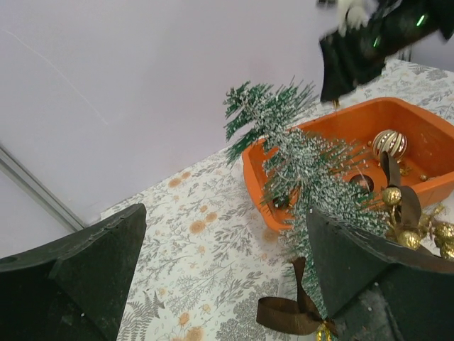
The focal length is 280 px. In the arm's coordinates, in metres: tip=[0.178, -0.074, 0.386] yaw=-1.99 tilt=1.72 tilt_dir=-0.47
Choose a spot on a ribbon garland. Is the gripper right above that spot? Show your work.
Ribbon garland: at (279, 314)
Going straight down, the gripper lands at: (269, 303)
Error right in the image ≈ 0.008 m
Error up in the image ≈ -0.010 m
Image right, in the arm's axes = (cos(yaw), sin(yaw)) = (cos(-1.99), sin(-1.99)) = (-0.407, -0.913)
Image up, in the arm's axes = (-sin(yaw), cos(yaw)) = (0.913, -0.407)
Move = error right × image right + error up × image up = 0.008 × (-0.407, -0.913) + (-0.010) × (0.913, -0.407) = (-0.012, -0.003) m
Goal = tip + move = (0.178, -0.074) + (-0.012, -0.003) = (0.166, -0.077) m
Distance to move = √((-0.012)² + (-0.003)²) = 0.012 m
Lined up (within 0.02 m)? 0.012 < 0.02, so yes
